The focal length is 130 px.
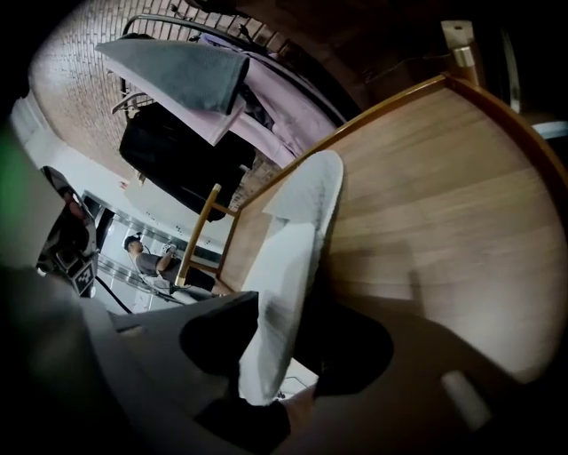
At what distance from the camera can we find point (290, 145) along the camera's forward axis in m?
0.356

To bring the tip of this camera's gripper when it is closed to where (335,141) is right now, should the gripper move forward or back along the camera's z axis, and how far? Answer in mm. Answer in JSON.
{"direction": "forward", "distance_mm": 73}

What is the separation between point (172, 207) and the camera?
1.269 metres

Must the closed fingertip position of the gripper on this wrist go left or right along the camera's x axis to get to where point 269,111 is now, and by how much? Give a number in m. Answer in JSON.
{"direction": "left", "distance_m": 0.034}

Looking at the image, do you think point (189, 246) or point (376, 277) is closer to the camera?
point (376, 277)

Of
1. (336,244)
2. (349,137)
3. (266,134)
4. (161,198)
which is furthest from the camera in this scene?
(161,198)

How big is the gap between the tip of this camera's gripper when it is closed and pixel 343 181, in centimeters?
13.1

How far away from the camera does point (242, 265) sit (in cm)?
29.7

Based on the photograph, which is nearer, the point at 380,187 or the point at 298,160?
the point at 380,187

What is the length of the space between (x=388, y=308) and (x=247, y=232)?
33.6cm

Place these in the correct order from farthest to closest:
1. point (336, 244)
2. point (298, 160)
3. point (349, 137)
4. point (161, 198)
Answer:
point (161, 198) → point (298, 160) → point (349, 137) → point (336, 244)

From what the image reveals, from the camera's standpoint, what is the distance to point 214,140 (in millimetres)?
255

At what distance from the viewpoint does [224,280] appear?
0.359 m

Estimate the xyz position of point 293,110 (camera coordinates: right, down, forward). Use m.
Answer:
(0.018, -0.257, 0.244)

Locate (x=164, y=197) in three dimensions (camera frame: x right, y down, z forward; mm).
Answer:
(-1362, -328, 1201)

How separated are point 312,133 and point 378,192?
0.248 m

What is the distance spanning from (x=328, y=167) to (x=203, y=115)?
27.9 centimetres

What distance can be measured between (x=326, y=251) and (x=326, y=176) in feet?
0.288

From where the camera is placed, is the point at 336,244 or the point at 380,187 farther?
the point at 336,244

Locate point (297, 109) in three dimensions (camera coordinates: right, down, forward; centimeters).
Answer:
(2.7, -25.5, 23.8)

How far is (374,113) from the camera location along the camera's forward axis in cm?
12.4

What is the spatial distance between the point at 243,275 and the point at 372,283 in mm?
249

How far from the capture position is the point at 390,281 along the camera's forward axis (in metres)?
0.076

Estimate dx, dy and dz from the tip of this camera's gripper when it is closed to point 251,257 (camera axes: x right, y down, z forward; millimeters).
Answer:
(-64, 12, 169)

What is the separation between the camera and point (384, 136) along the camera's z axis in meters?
0.112

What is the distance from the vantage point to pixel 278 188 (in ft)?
0.957

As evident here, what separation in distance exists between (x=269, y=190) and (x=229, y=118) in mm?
187
